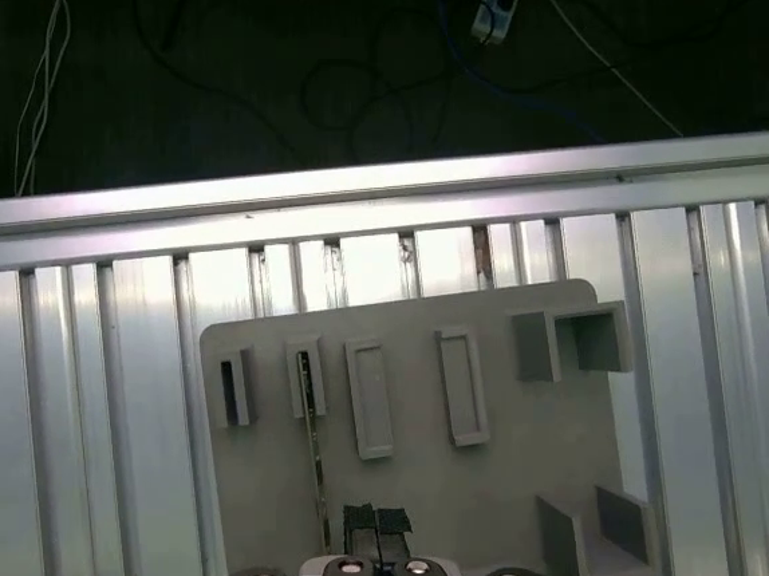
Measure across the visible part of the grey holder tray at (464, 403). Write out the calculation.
Physical size ≈ 20.6 cm
Edges: (218, 480), (614, 430)
Size in pixels = sqrt((614 - 218)^2 + (480 - 430)^2) = 399 px
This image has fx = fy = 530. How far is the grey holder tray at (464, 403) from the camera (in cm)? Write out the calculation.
Depth = focal length * physical size / size in pixels = 530 * 20.6 / 399 = 27.4 cm
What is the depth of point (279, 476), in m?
0.27
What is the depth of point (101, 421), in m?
0.27
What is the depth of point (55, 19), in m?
1.11
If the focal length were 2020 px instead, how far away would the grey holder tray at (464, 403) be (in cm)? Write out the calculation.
Depth = focal length * physical size / size in pixels = 2020 * 20.6 / 399 = 104.3 cm
